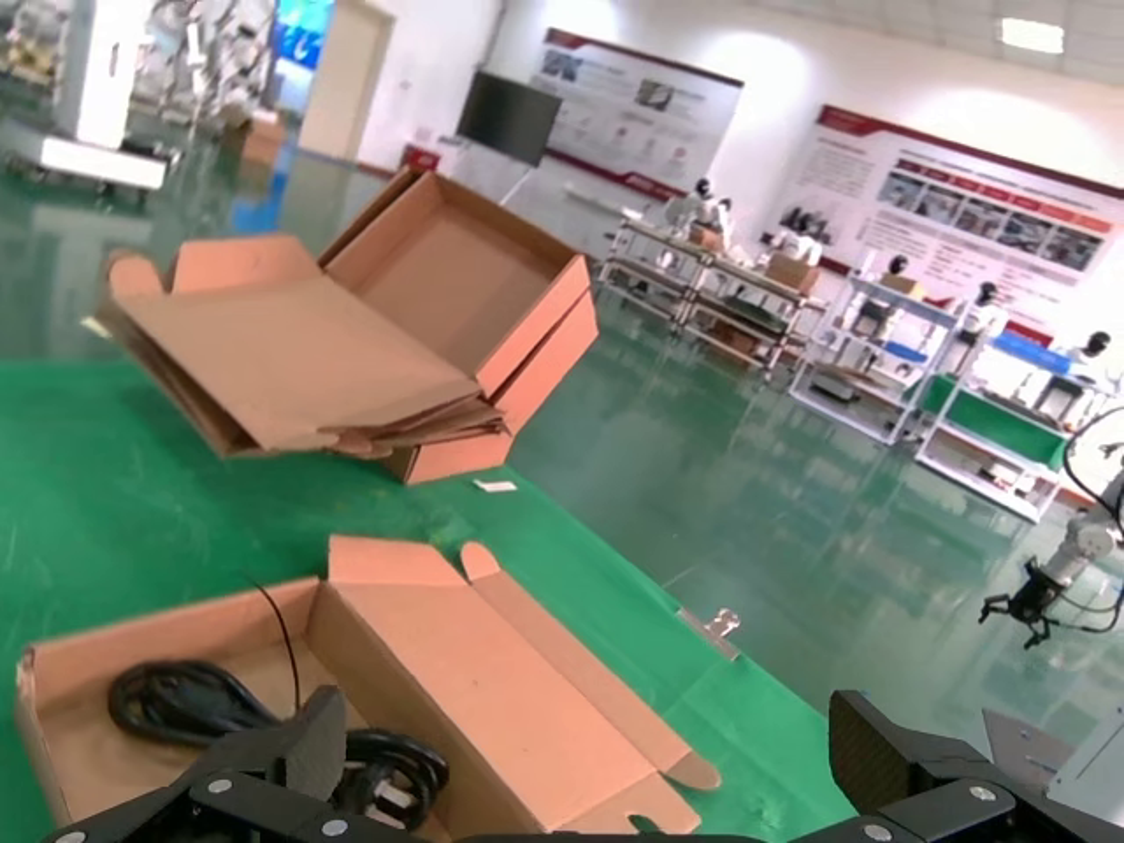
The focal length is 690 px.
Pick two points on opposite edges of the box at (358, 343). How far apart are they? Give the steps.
Physical size ≈ 41.5 cm
Edges: (173, 397), (586, 279)
Apparent size = √((586 − 173)² + (397 − 279)²) = 430 px
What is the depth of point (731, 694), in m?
0.642
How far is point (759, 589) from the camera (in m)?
2.504
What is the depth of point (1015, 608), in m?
1.628
